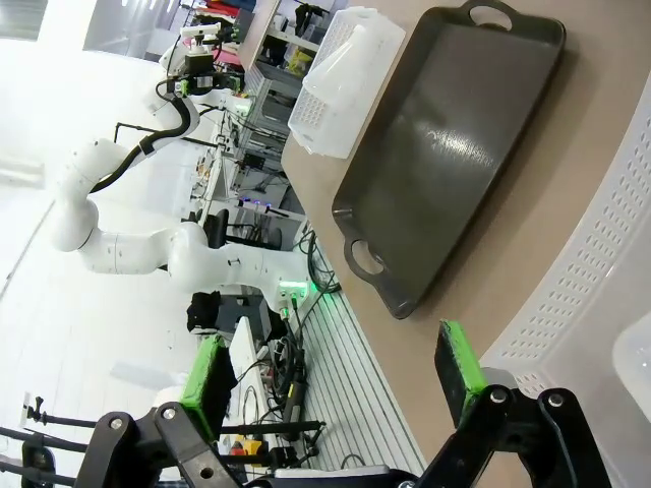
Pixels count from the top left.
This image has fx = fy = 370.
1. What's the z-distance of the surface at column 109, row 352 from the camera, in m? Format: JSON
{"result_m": 2.622}
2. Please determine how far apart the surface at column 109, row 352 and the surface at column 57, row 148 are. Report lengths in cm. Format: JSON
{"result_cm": 275.0}
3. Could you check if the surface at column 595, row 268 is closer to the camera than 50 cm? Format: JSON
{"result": true}
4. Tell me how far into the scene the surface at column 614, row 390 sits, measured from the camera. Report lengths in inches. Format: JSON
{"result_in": 8.2}
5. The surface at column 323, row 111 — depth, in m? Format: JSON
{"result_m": 0.790}
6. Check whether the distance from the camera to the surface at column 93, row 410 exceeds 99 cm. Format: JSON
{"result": true}
